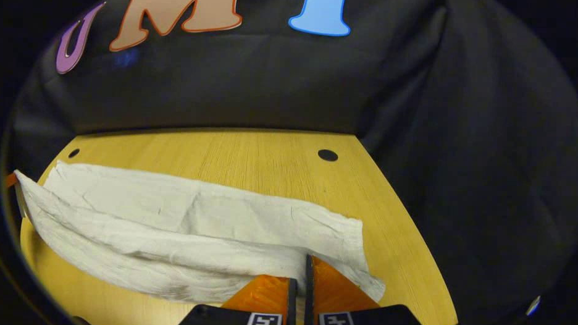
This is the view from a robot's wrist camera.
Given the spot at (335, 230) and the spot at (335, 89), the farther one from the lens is the spot at (335, 89).
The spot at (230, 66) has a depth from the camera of 35.2 cm.
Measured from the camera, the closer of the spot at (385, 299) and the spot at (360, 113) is the spot at (385, 299).
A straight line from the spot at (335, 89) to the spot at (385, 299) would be 50.7 cm long.
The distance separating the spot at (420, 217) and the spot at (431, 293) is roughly 41.4 cm.
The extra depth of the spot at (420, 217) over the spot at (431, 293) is 35.4 cm.
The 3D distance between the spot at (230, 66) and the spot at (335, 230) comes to 40.9 cm.
